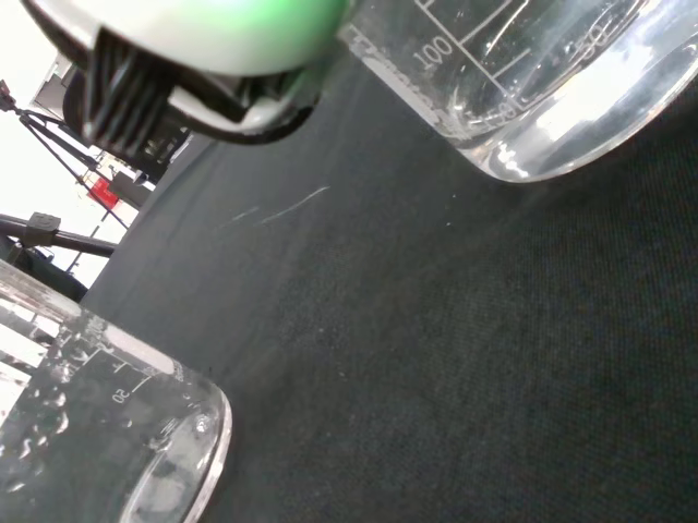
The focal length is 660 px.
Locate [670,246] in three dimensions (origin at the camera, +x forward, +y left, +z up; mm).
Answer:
(102, -48, 2)

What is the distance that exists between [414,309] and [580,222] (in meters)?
0.043

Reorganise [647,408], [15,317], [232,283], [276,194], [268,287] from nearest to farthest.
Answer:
1. [647,408]
2. [15,317]
3. [268,287]
4. [232,283]
5. [276,194]

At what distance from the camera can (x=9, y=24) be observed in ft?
11.377

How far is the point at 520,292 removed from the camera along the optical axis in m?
0.124

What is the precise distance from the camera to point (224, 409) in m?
0.188

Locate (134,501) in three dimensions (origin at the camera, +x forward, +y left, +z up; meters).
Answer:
(0.166, 0.054, -0.059)

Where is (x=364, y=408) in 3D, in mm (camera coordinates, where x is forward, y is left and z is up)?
(141, -3, -31)

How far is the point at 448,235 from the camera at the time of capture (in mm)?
158

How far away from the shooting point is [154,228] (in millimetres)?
581

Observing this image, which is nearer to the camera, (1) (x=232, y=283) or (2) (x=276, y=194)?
(1) (x=232, y=283)

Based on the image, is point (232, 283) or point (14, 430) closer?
point (14, 430)

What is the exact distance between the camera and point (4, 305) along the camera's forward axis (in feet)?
0.523

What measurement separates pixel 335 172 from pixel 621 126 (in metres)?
0.149

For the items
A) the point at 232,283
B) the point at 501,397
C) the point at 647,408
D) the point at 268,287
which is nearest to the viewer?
the point at 647,408

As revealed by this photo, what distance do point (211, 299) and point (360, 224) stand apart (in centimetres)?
11.1

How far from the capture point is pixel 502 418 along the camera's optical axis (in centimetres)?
10.7

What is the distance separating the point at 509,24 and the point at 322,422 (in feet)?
0.302

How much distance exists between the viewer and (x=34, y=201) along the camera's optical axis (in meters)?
4.219

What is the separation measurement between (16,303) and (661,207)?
14.3cm

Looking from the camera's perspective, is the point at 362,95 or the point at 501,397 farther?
the point at 362,95

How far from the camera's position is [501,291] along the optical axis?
0.129 m

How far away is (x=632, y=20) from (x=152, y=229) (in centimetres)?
52.1
